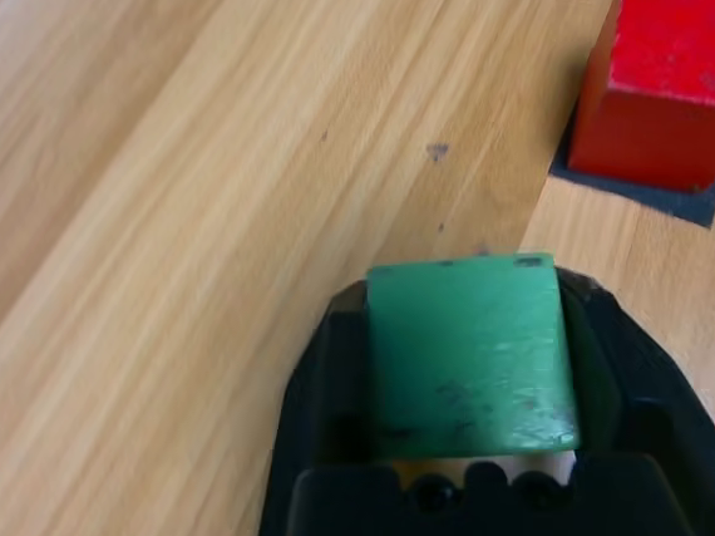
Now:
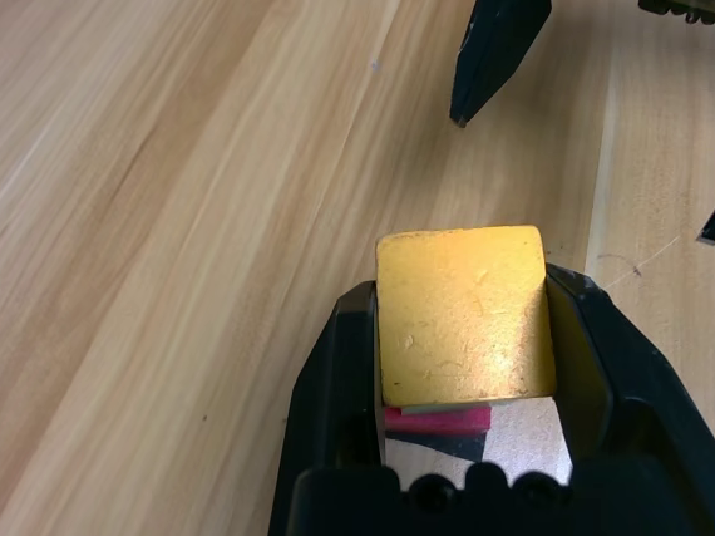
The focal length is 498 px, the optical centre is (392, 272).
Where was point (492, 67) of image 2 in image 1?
moved
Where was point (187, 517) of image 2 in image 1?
[314, 256]
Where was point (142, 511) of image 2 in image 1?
[258, 241]
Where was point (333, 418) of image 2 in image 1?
on the gripper
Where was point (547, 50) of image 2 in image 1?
out of view
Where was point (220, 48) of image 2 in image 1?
out of view
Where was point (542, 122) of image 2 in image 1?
out of view
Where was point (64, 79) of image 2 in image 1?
out of view
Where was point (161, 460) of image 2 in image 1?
[285, 187]
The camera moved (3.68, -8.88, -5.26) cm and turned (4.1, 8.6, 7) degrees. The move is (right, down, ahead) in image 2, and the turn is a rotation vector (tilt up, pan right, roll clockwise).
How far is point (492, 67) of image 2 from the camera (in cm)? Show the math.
Same point in image 1: it moved, so can't triangulate
Depth by eye ~ 15.8 cm
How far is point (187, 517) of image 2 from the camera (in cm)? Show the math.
Same point in image 1: (314, 256)
Lens distortion: small
Corrected for the turn = (314, 256) rotated by (-4.1, -8.6, -7) degrees = (236, 306)
Shift in y = 306 - 517 = -211 px
Pixels from centre = 306 - 272 = 34 px
Depth = (focal length * move down - pixels from centre * move ahead) / shift = (498 * (-8.88) - 34 * (-5.26)) / (-211) = (-4422.24 - (-178.84)) / (-211) = -4243.4 / (-211) = 20.1 cm
